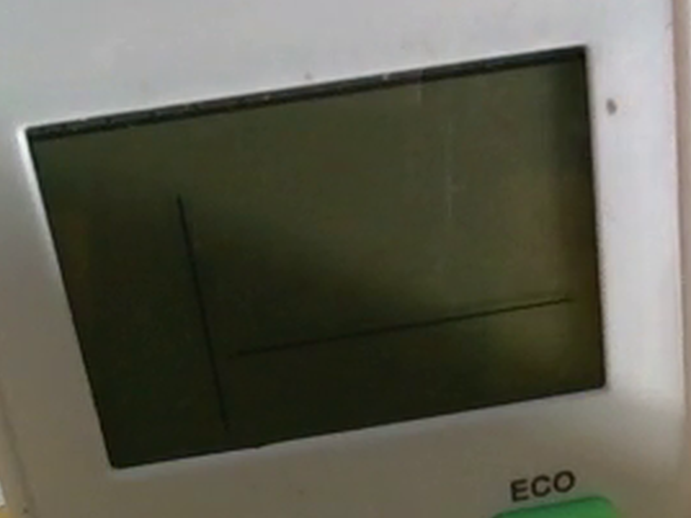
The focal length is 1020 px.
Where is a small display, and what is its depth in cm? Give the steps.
Position in the image: (328, 259)
Endpoints: (68, 299), (594, 221)
Size in pixels = √((594 - 68)² + (299 - 221)²) = 532 px
Physical size ≈ 3.8 cm
Distance from the camera = focal length × physical size / size in pixels = 1020 × 3.8 / 532 = 7.3 cm
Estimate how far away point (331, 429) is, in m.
0.08
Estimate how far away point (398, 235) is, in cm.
7.3
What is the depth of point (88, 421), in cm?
7.5
